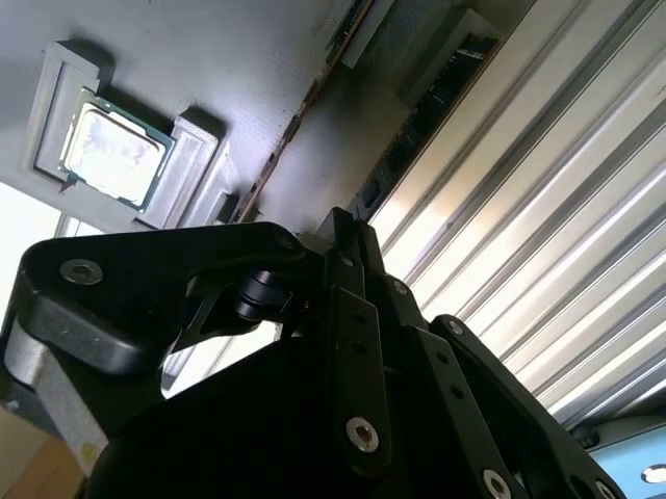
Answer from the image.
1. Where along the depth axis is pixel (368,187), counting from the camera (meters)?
It's roughly 0.167 m from the lens.
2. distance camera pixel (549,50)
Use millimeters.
Close to 159 mm.
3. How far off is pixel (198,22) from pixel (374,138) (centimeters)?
Around 7.8 cm.
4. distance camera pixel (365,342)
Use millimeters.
83 mm or so.
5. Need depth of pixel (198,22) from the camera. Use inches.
Its depth is about 5.8 in.
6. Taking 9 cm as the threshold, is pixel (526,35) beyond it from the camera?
Yep.
